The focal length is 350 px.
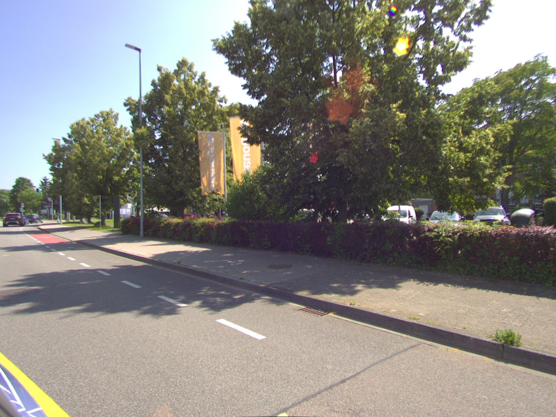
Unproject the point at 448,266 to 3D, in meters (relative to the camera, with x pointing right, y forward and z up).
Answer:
(3.48, 7.03, -1.14)

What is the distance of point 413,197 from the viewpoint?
28.6 feet

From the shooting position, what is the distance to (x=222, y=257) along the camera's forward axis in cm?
1015

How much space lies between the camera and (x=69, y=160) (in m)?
30.4

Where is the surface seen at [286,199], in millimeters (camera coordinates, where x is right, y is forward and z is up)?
(262, 11145, 289)

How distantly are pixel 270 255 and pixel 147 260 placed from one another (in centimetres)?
386

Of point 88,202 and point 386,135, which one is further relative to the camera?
point 88,202

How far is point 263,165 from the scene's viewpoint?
15.3 m

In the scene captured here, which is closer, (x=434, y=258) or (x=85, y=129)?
(x=434, y=258)

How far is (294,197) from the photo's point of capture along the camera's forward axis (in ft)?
36.1

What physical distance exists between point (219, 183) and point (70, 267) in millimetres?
11150

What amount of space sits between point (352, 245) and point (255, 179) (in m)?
5.78

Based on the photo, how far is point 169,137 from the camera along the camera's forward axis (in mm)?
19805

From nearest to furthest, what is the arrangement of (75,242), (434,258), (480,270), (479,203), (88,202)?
(480,270), (434,258), (479,203), (75,242), (88,202)

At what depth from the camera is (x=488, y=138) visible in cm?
927

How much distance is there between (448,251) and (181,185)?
48.1ft

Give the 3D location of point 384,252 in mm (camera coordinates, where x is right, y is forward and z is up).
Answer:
(2516, 8152, -996)

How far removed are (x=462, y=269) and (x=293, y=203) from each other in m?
5.32

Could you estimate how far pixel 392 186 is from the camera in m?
8.57

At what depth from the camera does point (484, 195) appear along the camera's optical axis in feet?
33.9

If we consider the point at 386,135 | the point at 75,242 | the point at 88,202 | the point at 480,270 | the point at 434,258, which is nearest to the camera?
the point at 480,270

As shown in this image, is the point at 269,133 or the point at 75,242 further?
the point at 75,242

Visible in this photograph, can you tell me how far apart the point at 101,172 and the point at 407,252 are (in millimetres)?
32798
